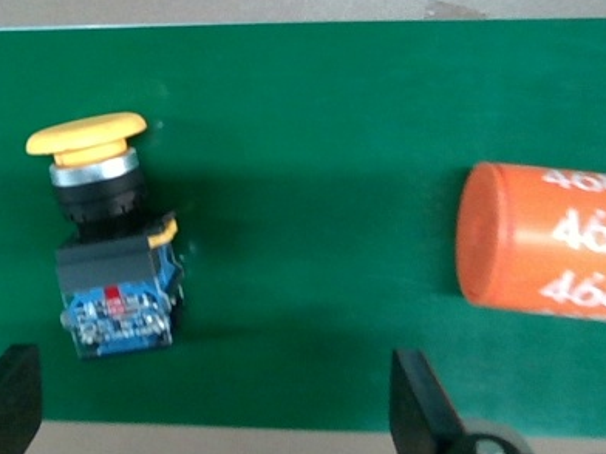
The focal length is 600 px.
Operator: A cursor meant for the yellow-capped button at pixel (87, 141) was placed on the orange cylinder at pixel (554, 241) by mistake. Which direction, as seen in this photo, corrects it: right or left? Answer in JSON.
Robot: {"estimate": "left"}
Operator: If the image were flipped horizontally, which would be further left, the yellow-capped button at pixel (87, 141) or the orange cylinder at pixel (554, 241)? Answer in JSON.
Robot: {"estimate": "the orange cylinder"}
